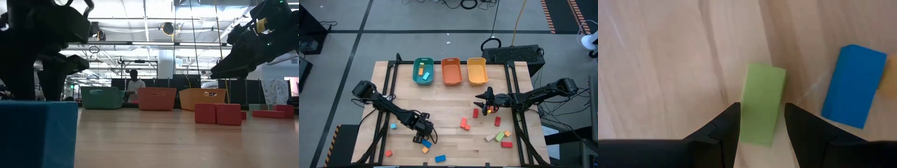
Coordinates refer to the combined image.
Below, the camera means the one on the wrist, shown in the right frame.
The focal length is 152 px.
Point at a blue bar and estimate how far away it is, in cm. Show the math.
Pixel: (852, 86)
Edges: (842, 123), (865, 48)
Apparent size = √((865 - 842)² + (123 - 48)²) = 78 px
True size ≈ 5.9 cm
Depth = focal length · true size / apparent size = 152 · 5.9 / 78 = 11.5 cm
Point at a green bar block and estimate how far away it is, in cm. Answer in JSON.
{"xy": [761, 93], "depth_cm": 11.1}
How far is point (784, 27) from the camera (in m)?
0.120
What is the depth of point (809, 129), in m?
0.070
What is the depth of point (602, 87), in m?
0.120
